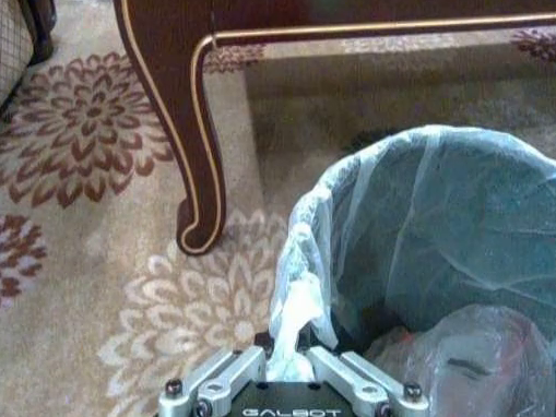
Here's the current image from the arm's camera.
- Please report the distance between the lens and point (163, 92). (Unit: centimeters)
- I'd estimate 51 cm.
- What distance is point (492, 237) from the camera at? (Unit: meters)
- 0.26 m.
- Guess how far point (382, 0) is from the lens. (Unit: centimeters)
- The camera is 51 cm from point (382, 0).
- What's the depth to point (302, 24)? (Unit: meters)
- Around 0.50 m.
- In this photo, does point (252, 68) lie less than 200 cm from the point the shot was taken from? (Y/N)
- Y
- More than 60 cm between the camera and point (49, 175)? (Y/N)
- Y
